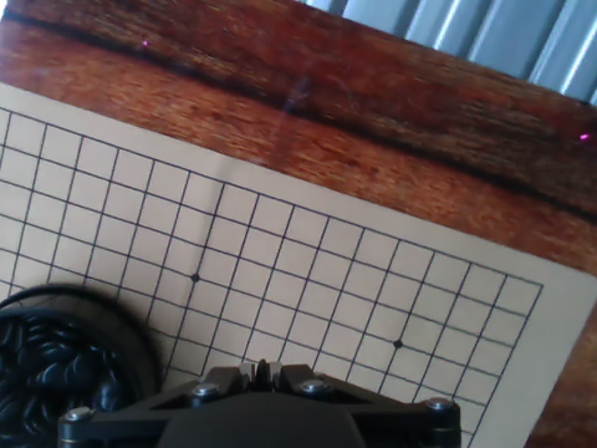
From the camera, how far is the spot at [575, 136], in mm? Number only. 362
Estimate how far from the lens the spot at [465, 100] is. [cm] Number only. 35.8
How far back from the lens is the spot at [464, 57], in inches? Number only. 14.0
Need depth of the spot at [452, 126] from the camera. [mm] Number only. 360
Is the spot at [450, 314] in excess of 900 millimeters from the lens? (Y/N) N
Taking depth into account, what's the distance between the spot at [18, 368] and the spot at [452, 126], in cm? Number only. 30.4
